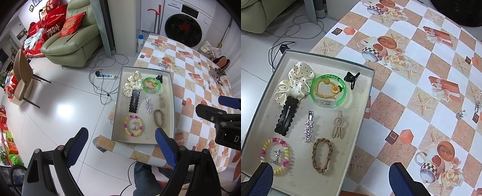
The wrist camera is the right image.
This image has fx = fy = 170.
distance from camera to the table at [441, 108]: 379 millimeters
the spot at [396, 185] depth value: 101 millimeters
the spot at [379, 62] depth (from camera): 410 millimeters
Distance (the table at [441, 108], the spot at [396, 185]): 327 millimeters
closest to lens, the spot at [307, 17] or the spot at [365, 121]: The spot at [365, 121]
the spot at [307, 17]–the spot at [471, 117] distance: 1259 millimeters
